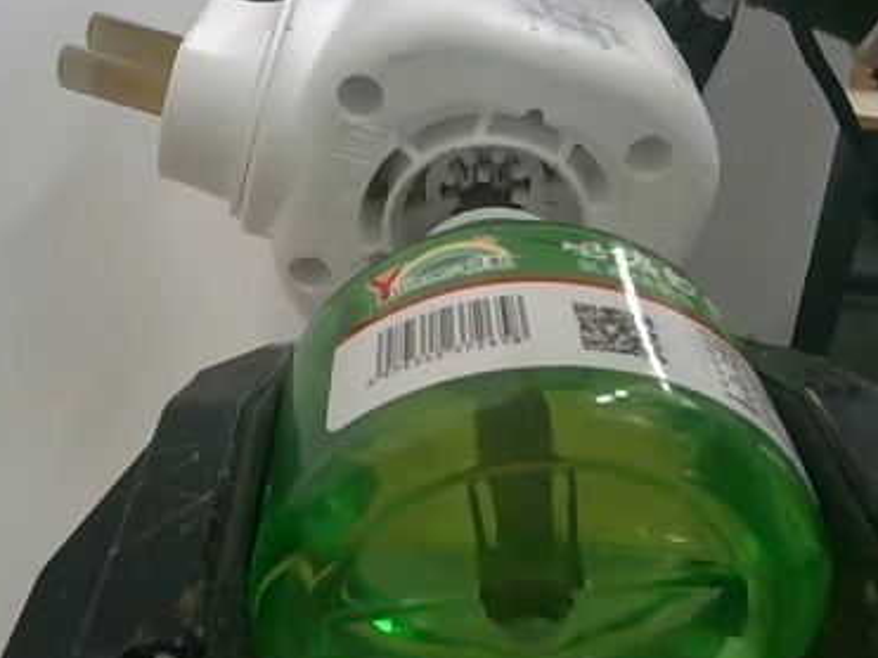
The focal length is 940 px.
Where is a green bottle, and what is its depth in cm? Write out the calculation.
Position in the image: (538, 562)
Opposite edges: (272, 459), (826, 562)
Size in pixels = sqrt((826 - 272)^2 + (562 - 459)^2) = 563 px
True size ≈ 4.1 cm
Distance = focal length * true size / size in pixels = 940 * 4.1 / 563 = 6.8 cm
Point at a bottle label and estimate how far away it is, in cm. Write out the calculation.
Position in the image: (481, 325)
Opposite edges: (344, 343), (755, 374)
Size in pixels = sqrt((755 - 344)^2 + (374 - 343)^2) = 412 px
True size ≈ 3.2 cm
Distance = focal length * true size / size in pixels = 940 * 3.2 / 412 = 7.3 cm
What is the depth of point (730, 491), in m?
0.064
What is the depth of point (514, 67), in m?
0.109
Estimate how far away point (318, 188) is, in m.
0.117
